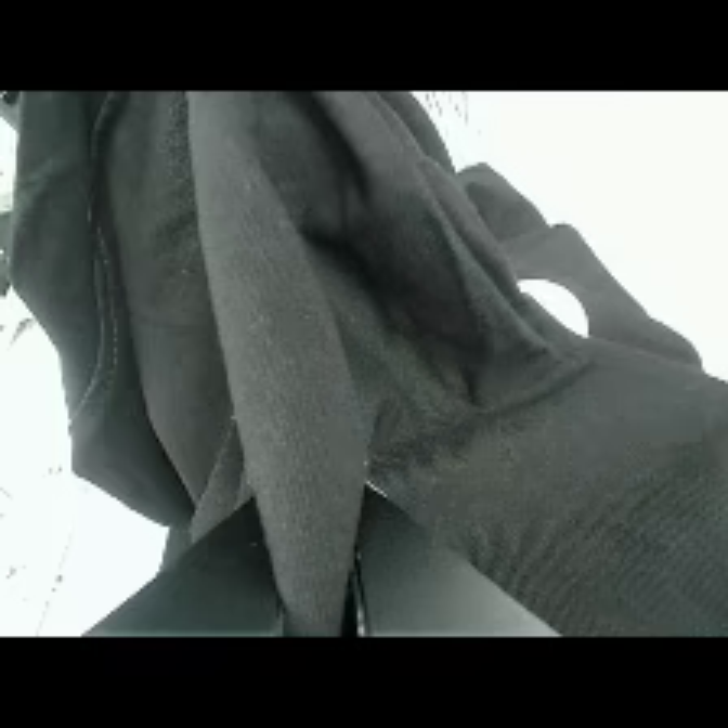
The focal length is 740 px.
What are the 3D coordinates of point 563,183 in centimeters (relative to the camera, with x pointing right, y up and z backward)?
(16.2, 14.4, -48.7)

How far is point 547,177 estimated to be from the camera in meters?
0.50

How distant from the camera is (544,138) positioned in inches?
20.81

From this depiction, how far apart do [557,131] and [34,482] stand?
1.441 ft

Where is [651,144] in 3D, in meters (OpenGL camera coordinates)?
(0.215, 0.166, -0.480)

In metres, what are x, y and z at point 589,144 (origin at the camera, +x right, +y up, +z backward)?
(0.185, 0.175, -0.504)

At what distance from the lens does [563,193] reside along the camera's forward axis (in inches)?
18.93

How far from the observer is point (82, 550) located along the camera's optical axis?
0.45 metres

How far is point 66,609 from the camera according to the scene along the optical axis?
0.42 meters

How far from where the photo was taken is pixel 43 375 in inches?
22.62

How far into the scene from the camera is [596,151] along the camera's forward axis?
49.7cm

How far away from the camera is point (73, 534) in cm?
46.3

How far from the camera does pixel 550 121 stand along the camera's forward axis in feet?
1.77

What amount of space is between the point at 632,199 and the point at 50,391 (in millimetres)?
423
